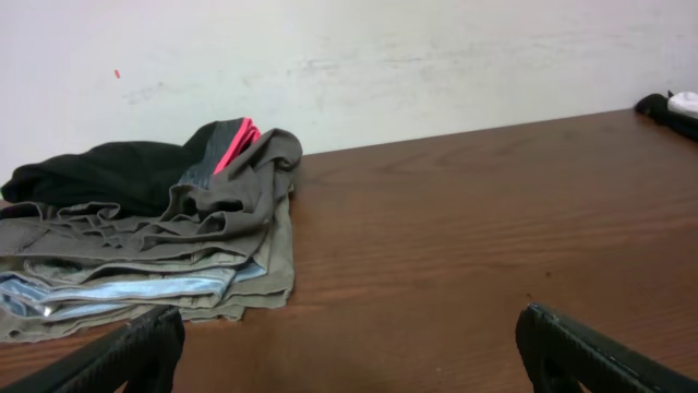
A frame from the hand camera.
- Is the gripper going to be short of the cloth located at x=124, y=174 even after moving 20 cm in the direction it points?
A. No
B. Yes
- B
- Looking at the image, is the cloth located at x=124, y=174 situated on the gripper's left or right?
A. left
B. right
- A
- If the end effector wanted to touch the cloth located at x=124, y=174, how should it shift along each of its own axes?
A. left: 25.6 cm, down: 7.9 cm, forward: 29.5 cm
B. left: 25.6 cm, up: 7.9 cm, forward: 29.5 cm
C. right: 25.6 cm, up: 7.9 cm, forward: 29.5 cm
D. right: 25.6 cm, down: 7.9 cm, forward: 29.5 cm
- A
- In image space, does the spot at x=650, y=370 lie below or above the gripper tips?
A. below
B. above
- A
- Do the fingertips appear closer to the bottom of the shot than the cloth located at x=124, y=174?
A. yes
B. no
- A
